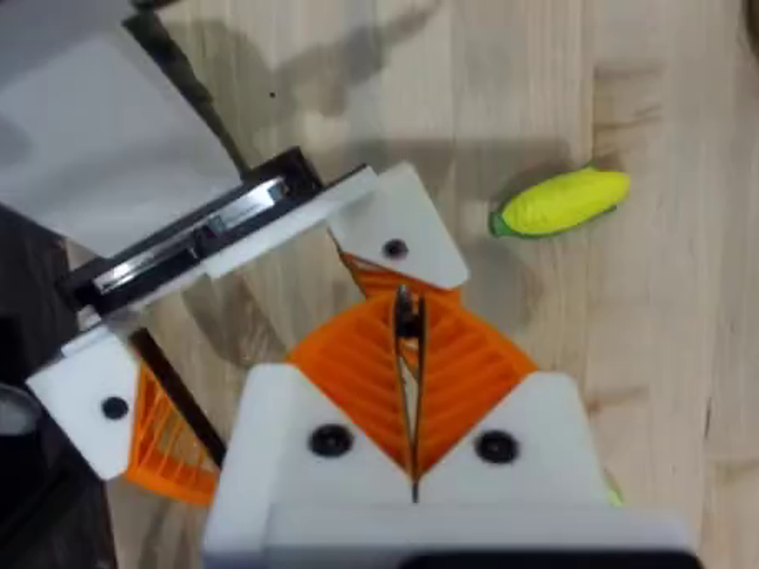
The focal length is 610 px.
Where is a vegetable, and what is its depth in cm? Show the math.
Pixel: (561, 202)
Edges: (491, 232), (628, 174)
Apparent span = sqrt((628 - 491)**2 + (232 - 174)**2) = 149 px
Actual span ~ 9.4 cm
Depth = focal length * actual span / apparent span = 610 * 9.4 / 149 = 38.5 cm
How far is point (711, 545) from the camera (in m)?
0.47
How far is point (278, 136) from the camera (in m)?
0.40
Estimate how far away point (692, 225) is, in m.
0.41
